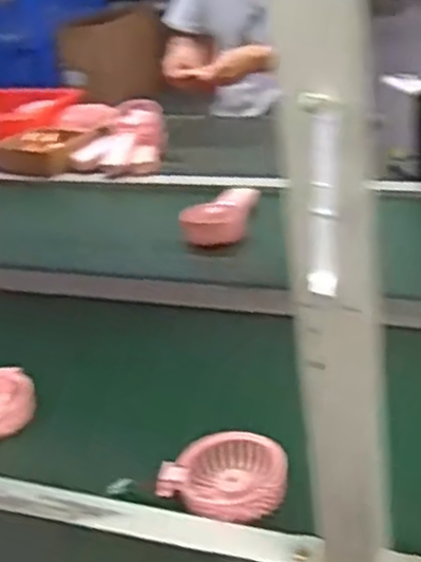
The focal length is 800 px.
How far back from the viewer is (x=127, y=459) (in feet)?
3.920

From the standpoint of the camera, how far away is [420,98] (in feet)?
3.993

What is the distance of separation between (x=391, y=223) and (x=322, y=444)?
795mm

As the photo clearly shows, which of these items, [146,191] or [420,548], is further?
[146,191]

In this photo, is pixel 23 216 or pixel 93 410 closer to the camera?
pixel 93 410

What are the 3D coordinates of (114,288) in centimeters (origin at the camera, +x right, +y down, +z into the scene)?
(-14.6, 1.2, 122.1)

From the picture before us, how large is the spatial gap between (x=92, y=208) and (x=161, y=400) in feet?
1.327

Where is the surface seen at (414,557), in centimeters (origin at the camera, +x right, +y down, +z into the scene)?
(14.9, 20.1, 58.1)

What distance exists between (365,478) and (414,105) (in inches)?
32.43

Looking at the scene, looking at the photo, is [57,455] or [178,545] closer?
[178,545]

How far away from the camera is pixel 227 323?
1270 mm

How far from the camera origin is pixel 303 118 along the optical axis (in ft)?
1.407

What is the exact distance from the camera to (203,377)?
4.140 ft

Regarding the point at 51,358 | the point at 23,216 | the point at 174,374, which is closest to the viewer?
the point at 51,358

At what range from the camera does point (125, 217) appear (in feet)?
4.694

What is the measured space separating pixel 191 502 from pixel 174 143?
40.40 inches

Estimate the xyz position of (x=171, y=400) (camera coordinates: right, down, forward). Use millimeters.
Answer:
(-60, 184, 1235)

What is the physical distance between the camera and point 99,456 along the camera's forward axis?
1.166m

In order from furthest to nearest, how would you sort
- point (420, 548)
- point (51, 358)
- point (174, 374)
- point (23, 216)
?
point (23, 216)
point (174, 374)
point (51, 358)
point (420, 548)

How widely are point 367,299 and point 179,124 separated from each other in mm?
1166

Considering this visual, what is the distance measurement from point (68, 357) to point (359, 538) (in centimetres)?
64.0

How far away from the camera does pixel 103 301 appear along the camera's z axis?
1.139 m

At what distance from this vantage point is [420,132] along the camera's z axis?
1.244m
